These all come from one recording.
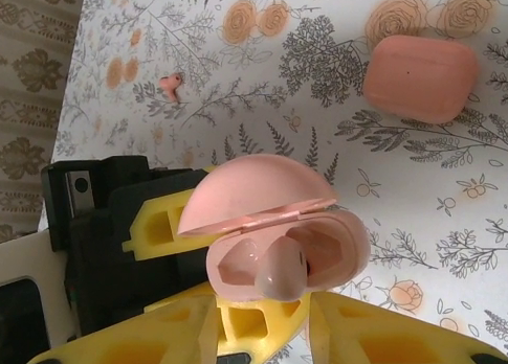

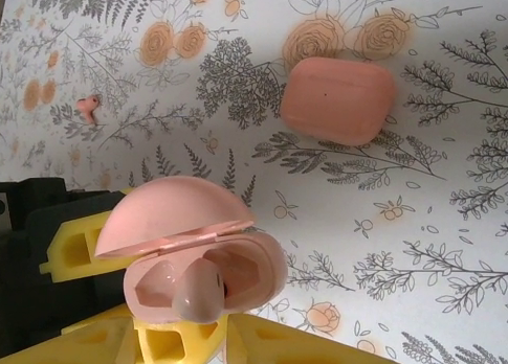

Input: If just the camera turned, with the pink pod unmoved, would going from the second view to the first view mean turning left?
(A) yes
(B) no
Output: (A) yes
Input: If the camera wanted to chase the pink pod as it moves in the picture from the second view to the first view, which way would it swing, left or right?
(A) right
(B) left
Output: (A) right
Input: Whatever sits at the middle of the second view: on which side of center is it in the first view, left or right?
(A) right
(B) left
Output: (A) right
